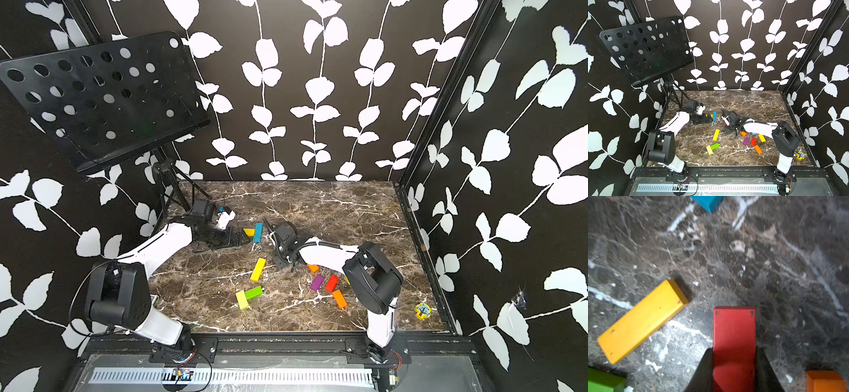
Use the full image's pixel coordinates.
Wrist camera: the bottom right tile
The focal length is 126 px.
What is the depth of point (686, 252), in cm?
13.8
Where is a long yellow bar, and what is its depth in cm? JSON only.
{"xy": [643, 320], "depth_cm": 12.2}
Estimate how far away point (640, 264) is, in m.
0.14
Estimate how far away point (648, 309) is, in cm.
12.2
